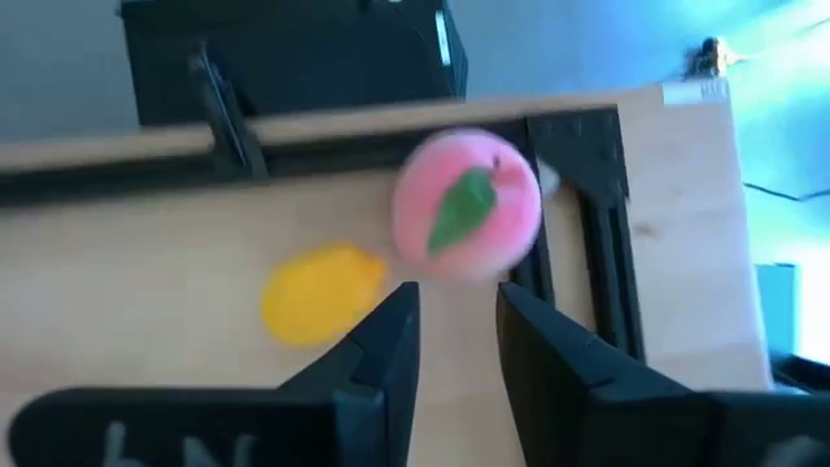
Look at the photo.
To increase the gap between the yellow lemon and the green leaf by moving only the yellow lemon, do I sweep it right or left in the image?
left
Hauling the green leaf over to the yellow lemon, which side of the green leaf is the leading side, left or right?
left
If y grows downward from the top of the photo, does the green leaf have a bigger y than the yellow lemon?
no
